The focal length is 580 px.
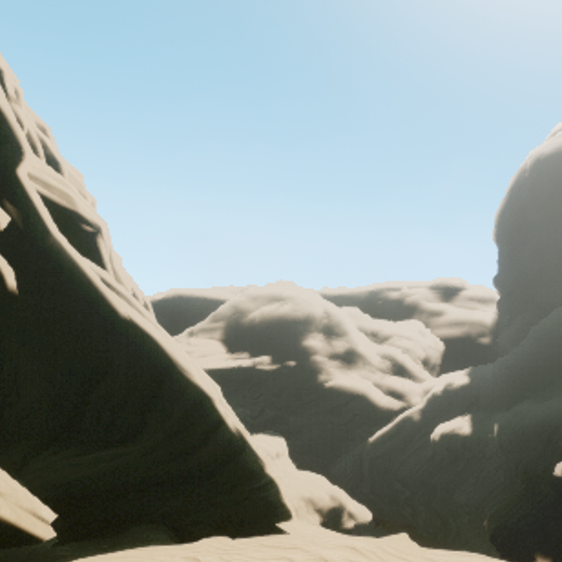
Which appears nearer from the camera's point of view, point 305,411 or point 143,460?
point 143,460

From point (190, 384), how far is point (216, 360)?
4640 centimetres

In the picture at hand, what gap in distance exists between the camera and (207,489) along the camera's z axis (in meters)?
17.0

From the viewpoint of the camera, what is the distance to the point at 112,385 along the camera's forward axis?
46.5ft

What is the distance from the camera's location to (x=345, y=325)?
75177mm

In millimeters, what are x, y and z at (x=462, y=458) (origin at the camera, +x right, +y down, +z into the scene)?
(17388, 17159, 53341)

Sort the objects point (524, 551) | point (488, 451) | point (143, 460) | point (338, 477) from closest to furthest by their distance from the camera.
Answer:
point (143, 460)
point (524, 551)
point (488, 451)
point (338, 477)

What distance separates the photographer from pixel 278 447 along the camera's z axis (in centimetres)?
5501

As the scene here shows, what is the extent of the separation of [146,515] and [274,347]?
48.1 meters

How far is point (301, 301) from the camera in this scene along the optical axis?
71.3 metres

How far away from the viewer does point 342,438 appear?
71450 millimetres

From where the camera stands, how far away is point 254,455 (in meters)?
17.0

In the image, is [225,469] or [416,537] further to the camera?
[416,537]

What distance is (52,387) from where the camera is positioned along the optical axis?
13240 mm

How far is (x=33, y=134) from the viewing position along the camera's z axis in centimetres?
1816

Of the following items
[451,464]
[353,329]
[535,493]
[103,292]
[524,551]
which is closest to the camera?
[103,292]

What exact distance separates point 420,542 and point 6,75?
54543mm

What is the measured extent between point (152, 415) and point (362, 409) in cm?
5738

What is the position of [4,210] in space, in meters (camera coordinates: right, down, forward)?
(-5.40, -1.30, 12.05)

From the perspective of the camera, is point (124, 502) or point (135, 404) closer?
point (135, 404)

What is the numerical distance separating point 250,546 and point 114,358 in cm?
761

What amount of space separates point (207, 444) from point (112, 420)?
296cm

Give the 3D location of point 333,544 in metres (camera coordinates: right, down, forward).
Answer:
(0.74, 3.77, 7.93)
